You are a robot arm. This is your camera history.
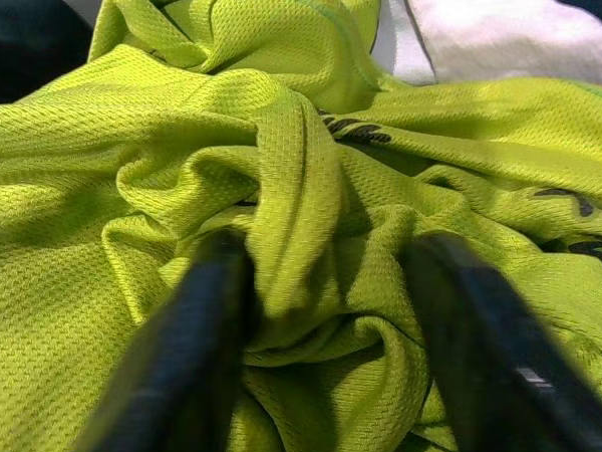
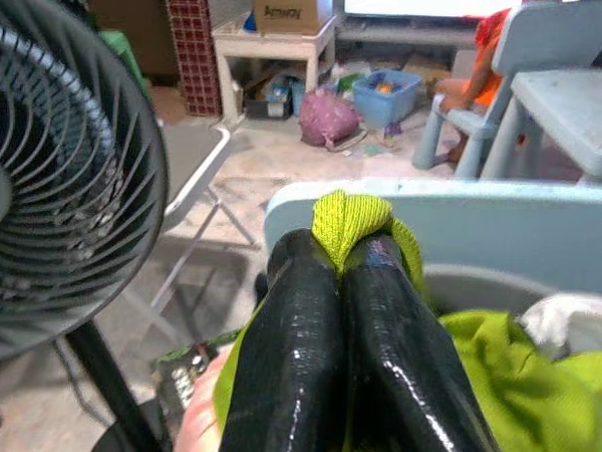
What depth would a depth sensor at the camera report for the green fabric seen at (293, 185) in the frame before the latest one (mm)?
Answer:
81
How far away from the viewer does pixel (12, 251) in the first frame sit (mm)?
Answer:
88
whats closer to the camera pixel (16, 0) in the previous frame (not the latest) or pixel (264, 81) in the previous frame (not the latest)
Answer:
pixel (264, 81) in the previous frame (not the latest)
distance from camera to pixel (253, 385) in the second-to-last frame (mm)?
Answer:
87
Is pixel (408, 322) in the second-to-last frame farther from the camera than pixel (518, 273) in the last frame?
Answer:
no
